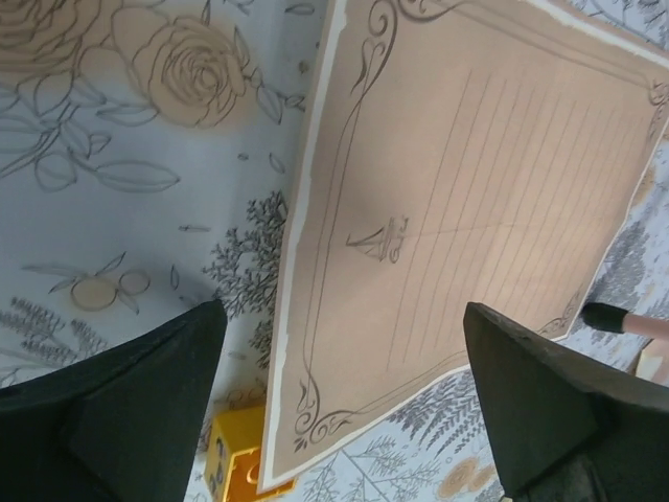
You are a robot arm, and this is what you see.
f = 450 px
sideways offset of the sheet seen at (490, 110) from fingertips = 0.058 m right
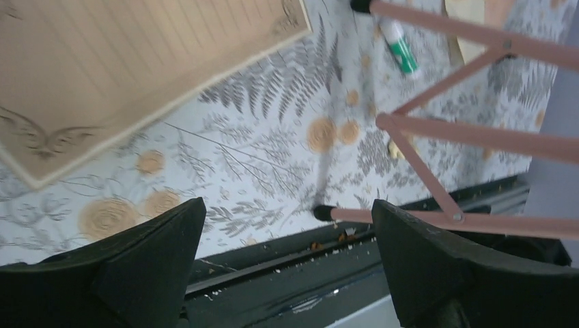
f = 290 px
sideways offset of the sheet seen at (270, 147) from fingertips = 0.018 m left
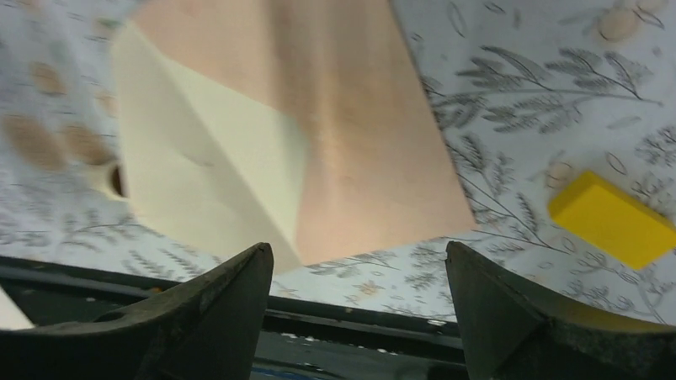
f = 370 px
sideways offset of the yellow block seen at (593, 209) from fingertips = 0.102 m right
